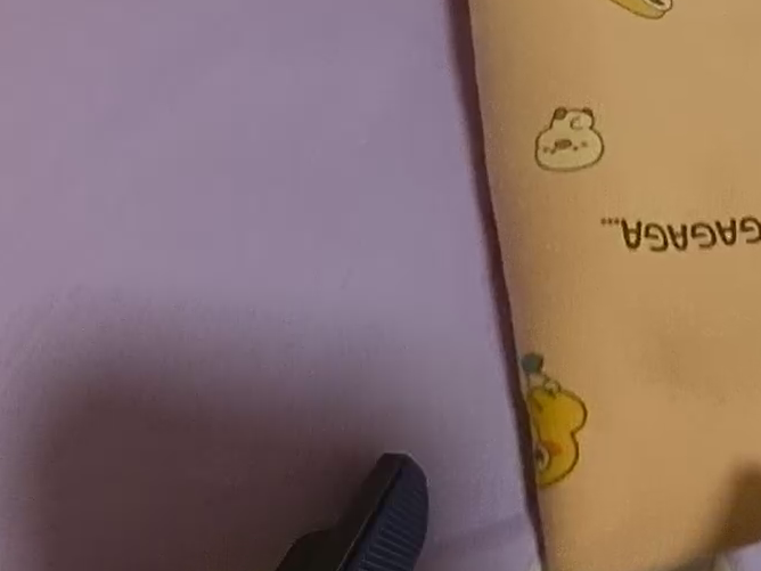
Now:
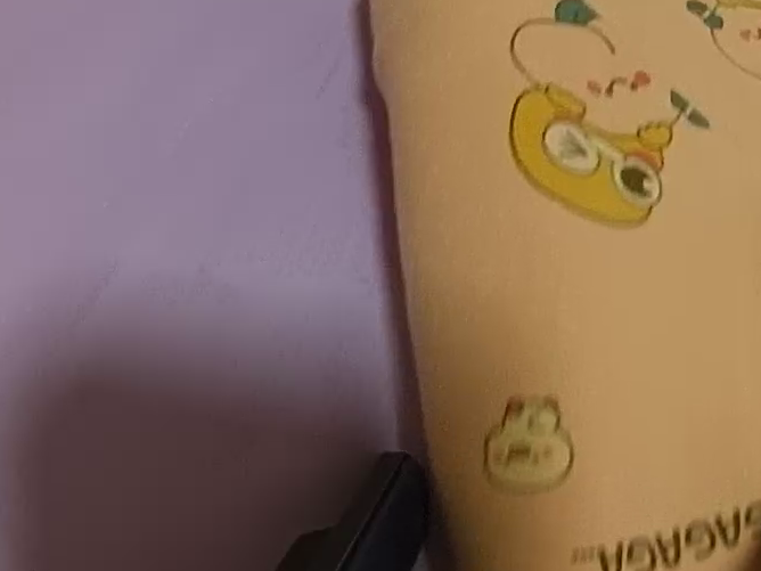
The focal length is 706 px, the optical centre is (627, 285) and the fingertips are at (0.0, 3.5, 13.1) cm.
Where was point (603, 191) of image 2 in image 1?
out of view
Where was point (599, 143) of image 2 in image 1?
out of view
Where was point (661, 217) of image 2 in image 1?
[671, 21]
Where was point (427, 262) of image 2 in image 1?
[497, 37]
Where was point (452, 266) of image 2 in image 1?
[520, 26]
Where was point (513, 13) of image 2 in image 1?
out of view
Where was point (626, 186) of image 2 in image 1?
out of view
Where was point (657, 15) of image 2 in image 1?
out of view
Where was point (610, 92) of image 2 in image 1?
out of view
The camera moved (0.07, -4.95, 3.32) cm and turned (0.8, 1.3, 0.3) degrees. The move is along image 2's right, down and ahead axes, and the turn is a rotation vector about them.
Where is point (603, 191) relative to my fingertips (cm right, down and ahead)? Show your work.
Same point in image 1: out of view, so can't triangulate
Estimated depth ≈ 12.3 cm
Right of the camera = (x - centre x) · depth / focal length = (603 - 627) · 12.3 / 706 = -0.4 cm
Down from the camera = (y - centre y) · depth / focal length = (191 - 285) · 12.3 / 706 = -1.6 cm
From the fingertips = (right, down, depth) - fingertips = (-0.4, -1.6, 12.3) - (0.0, 3.5, 13.1) = (-0.4, -5.1, -0.8) cm
Is that point where the fingertips would close? no
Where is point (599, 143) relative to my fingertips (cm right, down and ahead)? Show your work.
Same point in image 1: out of view, so can't triangulate
Estimated depth ≈ 12.7 cm
Right of the camera = (x - centre x) · depth / focal length = (599 - 627) · 12.7 / 706 = -0.5 cm
Down from the camera = (y - centre y) · depth / focal length = (143 - 285) · 12.7 / 706 = -2.6 cm
From the fingertips = (right, down, depth) - fingertips = (-0.5, -2.6, 12.7) - (0.0, 3.5, 13.1) = (-0.5, -6.1, -0.4) cm
Is that point where the fingertips would close? no
